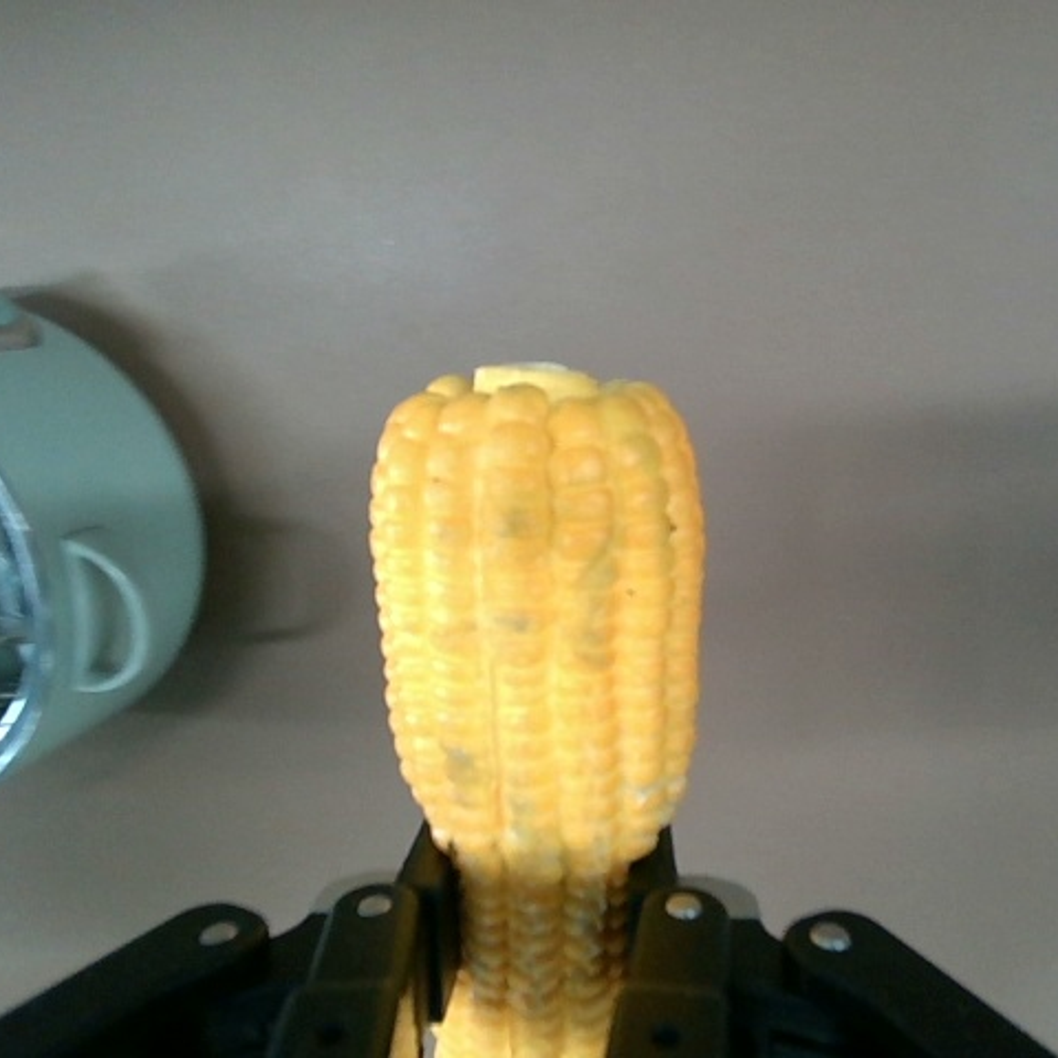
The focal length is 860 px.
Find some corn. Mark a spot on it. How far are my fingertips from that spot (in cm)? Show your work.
Where the fingertips would meet: pixel (555, 843), depth ≈ 16.4 cm
Corn: pixel (534, 490), depth ≈ 10.9 cm
Forward = object depth - fingertip depth = 10.9 - 16.4 = -5.5 cm
Right of the fingertips ≈ 0.1 cm
Down from the fingertips ≈ -6.5 cm
Straight-line distance = √(forward² + right² + down²) = √((-5.5)² + 0.1² + (-6.5)²) = 8.5 cm
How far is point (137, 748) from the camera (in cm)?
53.5
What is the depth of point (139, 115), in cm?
43.6
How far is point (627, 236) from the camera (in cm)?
42.3
